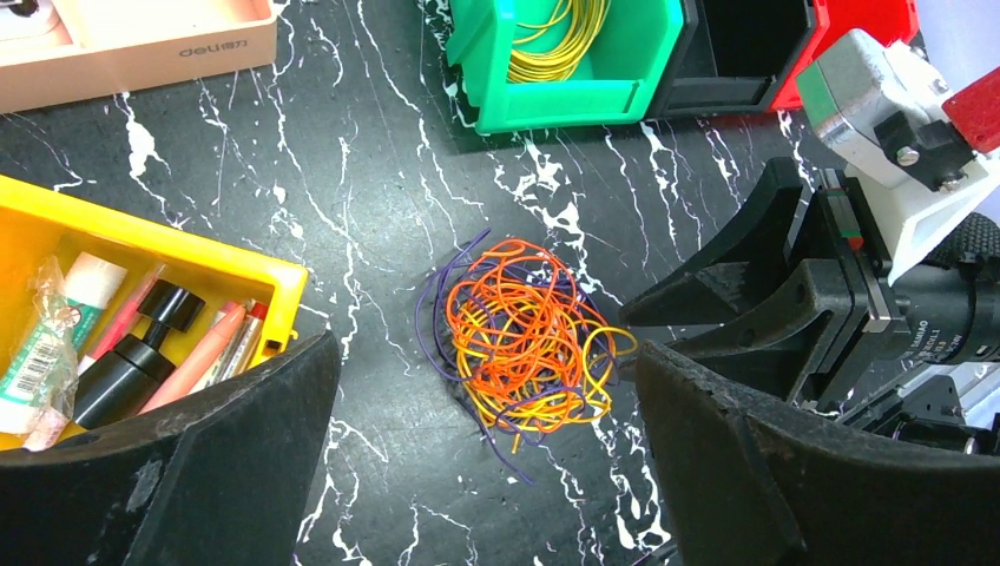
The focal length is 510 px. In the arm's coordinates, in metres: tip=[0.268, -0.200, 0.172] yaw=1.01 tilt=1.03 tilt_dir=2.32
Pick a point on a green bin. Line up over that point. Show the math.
Green bin: at (605, 94)
Where the gripper would land: (376, 343)
Offset right in the image ≈ 0.127 m
Offset up in the image ≈ 0.154 m
Image right, in the arm's axes = (cos(yaw), sin(yaw)) = (cos(1.01), sin(1.01)) = (0.532, 0.847)
Image up, in the arm's axes = (-sin(yaw), cos(yaw)) = (-0.847, 0.532)
Move = offset right × image right + offset up × image up = 0.127 × (0.532, 0.847) + 0.154 × (-0.847, 0.532) = (-0.063, 0.189) m
New position = tip + move = (0.268, -0.200) + (-0.063, 0.189) = (0.205, -0.011) m
Distance to move = √((-0.063)² + 0.189²) = 0.199 m
Already lined up (within 0.02 m)? 0.199 ≥ 0.02, so no
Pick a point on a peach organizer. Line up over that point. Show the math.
Peach organizer: at (164, 41)
Where the gripper would land: (376, 343)
Offset right in the image ≈ -0.106 m
Offset up in the image ≈ 0.135 m
Image right, in the arm's axes = (cos(yaw), sin(yaw)) = (cos(1.01), sin(1.01)) = (0.532, 0.847)
Image up, in the arm's axes = (-sin(yaw), cos(yaw)) = (-0.847, 0.532)
Move = offset right × image right + offset up × image up = -0.106 × (0.532, 0.847) + 0.135 × (-0.847, 0.532) = (-0.171, -0.018) m
New position = tip + move = (0.268, -0.200) + (-0.171, -0.018) = (0.097, -0.218) m
Distance to move = √((-0.171)² + (-0.018)²) = 0.172 m
Already lined up (within 0.02 m)? 0.172 ≥ 0.02, so no
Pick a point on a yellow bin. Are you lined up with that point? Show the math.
Yellow bin: at (269, 280)
Where the gripper would land: (376, 343)
Offset right in the image ≈ -0.058 m
Offset up in the image ≈ 0.026 m
Image right, in the arm's axes = (cos(yaw), sin(yaw)) = (cos(1.01), sin(1.01)) = (0.532, 0.847)
Image up, in the arm's axes = (-sin(yaw), cos(yaw)) = (-0.847, 0.532)
Move = offset right × image right + offset up × image up = -0.058 × (0.532, 0.847) + 0.026 × (-0.847, 0.532) = (-0.053, -0.035) m
New position = tip + move = (0.268, -0.200) + (-0.053, -0.035) = (0.215, -0.235) m
Distance to move = √((-0.053)² + (-0.035)²) = 0.064 m
Lined up (within 0.02 m)? 0.064 ≥ 0.02, so no
